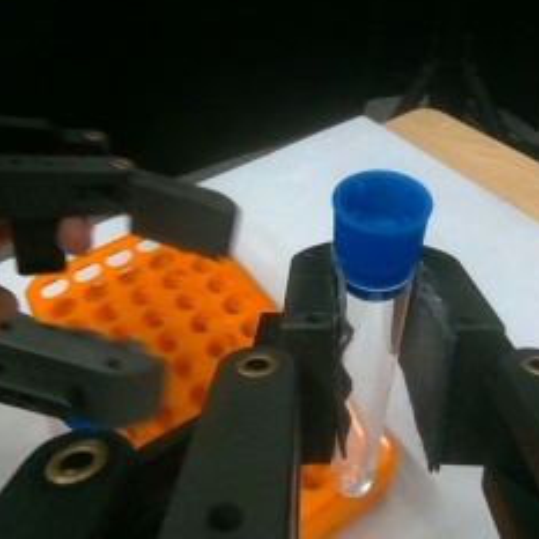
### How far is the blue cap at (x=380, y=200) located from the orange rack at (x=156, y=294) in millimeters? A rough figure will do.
266 millimetres

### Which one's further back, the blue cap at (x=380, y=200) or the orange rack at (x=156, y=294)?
the orange rack

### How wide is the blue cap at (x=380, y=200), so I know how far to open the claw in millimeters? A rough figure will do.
13 millimetres

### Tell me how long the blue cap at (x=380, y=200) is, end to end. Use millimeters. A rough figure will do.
21 millimetres

